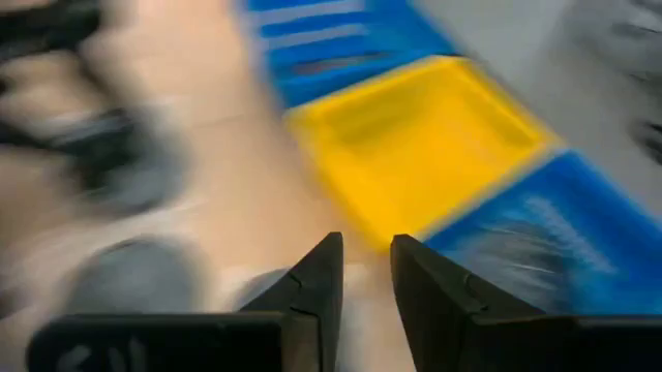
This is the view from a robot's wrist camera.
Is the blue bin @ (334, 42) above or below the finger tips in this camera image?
above
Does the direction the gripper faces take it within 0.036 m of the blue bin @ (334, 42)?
no
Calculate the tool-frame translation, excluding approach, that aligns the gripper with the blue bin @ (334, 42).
left 1 cm, up 7 cm
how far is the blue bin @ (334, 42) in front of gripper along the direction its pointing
approximately 27 cm
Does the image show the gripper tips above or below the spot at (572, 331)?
above
